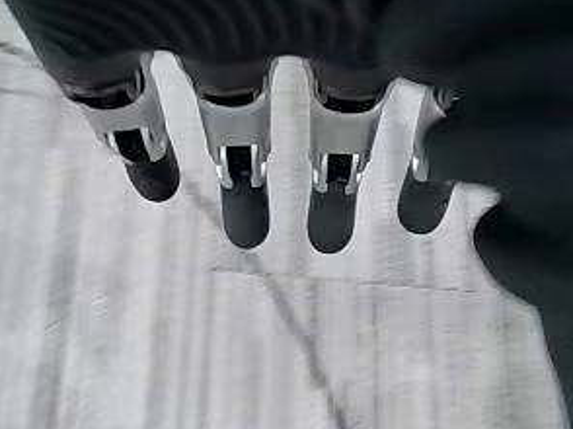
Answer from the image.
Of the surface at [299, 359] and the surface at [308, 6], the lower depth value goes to the surface at [308, 6].
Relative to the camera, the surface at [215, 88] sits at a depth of one hundred thirty-two millimetres.
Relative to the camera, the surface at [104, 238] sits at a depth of seven hundred eleven millimetres.
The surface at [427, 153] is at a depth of eighty-two millimetres.
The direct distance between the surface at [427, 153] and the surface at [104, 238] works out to six hundred seventy millimetres.
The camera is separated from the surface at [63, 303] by six hundred seventy-three millimetres.
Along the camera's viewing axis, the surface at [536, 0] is fifty-eight millimetres out.
